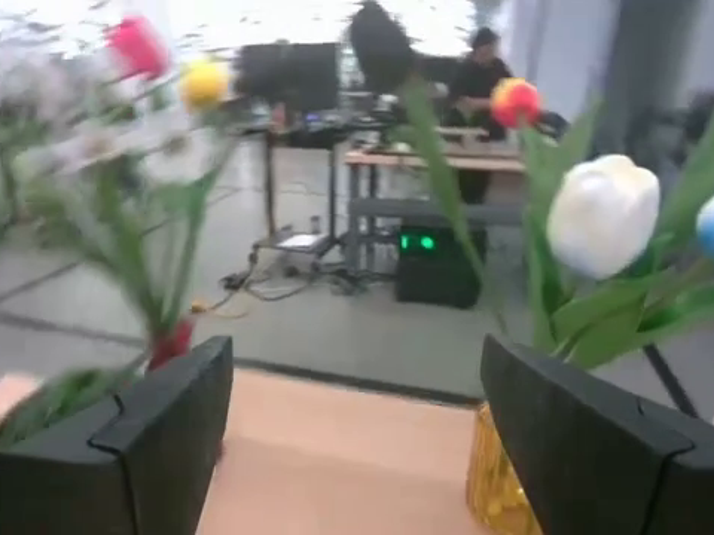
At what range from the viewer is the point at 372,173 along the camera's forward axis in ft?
10.462

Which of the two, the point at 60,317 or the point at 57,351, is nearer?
the point at 57,351

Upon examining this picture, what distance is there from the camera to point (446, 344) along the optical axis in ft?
8.277

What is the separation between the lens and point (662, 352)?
251.0 centimetres

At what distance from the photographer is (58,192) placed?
10.39 inches

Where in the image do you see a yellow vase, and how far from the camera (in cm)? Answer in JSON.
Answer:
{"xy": [500, 474], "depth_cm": 31.2}

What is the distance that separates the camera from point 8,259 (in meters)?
3.389

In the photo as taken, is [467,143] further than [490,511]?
Yes

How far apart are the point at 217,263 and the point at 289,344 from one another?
4.168ft

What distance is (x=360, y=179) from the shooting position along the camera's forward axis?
3179 millimetres

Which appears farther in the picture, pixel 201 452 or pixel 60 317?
pixel 60 317

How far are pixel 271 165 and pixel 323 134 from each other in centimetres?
52.6

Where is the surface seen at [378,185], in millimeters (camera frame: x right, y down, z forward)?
(132, -544, 3214)

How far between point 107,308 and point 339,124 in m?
1.853

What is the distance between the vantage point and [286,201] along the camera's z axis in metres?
3.876

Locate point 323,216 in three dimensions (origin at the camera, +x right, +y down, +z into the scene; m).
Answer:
(-0.268, -0.395, 3.717)

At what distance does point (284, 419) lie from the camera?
1.353ft

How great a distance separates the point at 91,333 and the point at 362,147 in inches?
75.81
